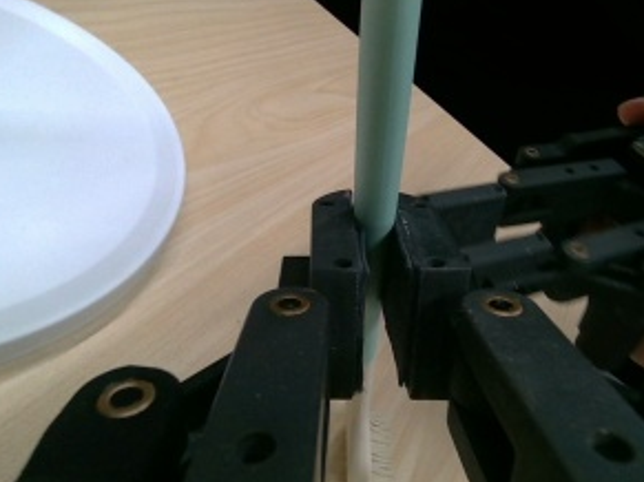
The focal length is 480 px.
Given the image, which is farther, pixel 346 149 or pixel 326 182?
pixel 346 149

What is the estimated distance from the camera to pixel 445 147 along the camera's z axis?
0.411m

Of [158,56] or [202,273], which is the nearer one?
[202,273]

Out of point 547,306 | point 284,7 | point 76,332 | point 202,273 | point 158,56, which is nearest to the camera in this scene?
point 76,332

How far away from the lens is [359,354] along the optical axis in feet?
0.285

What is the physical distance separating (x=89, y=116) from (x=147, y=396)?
0.648 ft

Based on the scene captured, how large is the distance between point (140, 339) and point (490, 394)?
0.482ft

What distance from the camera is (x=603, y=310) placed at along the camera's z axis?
0.160m

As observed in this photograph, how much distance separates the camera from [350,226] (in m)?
0.096

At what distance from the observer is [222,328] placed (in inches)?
7.83

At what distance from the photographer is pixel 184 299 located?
0.199 m

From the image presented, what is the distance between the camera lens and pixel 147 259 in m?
0.189

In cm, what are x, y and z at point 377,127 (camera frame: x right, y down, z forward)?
(1.0, -2.0, 8.5)

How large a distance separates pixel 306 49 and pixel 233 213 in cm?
21.7

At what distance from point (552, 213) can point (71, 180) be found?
18.9 cm

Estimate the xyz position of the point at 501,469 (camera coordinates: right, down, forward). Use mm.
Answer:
(26, 33, 69)

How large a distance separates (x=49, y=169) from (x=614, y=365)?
23.1 cm

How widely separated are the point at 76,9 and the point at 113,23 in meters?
0.021

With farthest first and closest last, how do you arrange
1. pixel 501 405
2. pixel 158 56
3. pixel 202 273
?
pixel 158 56, pixel 202 273, pixel 501 405

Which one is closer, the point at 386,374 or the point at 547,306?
the point at 386,374

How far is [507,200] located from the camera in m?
0.168

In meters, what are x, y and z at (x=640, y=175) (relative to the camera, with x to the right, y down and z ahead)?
(0.119, -0.024, 0.173)

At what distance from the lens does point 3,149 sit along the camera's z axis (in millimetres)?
191
